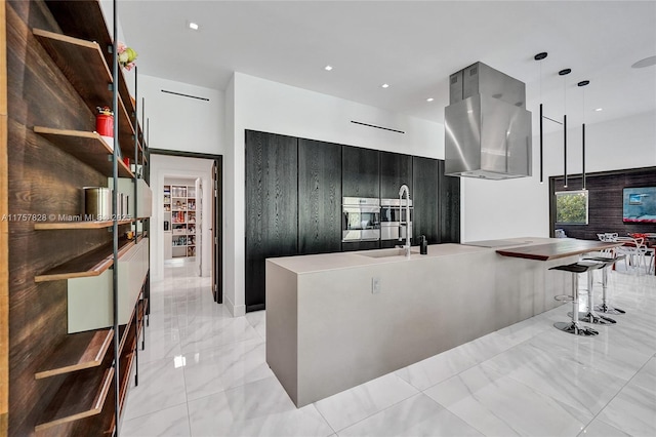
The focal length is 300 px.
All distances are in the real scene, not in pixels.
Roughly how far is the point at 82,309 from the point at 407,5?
3.19 meters

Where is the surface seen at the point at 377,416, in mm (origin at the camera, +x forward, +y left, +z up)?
(1873, -311, -1240)

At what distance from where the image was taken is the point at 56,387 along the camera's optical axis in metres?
1.25

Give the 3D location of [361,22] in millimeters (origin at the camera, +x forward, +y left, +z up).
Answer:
(2904, -323, 1903)

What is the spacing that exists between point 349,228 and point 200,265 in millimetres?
3609

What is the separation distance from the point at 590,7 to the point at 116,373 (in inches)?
174

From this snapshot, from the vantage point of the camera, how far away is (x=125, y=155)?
275 centimetres

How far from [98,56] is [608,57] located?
16.4 ft

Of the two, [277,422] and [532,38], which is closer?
[277,422]

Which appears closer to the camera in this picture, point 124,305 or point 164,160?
point 124,305

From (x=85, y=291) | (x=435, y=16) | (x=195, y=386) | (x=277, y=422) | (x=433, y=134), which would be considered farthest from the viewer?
(x=433, y=134)

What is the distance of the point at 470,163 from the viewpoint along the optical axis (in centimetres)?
365

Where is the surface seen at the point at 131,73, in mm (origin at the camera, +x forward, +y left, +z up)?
(3316, 2173, 1606)

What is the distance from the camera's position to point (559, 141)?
271 inches

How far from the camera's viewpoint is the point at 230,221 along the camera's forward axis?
3965mm

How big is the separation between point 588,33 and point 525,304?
117 inches

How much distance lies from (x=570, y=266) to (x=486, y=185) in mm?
3671

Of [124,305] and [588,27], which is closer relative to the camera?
[124,305]

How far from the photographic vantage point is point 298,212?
4.16m

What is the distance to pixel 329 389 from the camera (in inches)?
81.7

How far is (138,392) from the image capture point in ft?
7.00

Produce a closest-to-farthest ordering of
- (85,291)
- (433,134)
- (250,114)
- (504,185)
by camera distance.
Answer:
1. (85,291)
2. (250,114)
3. (433,134)
4. (504,185)

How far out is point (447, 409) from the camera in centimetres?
193
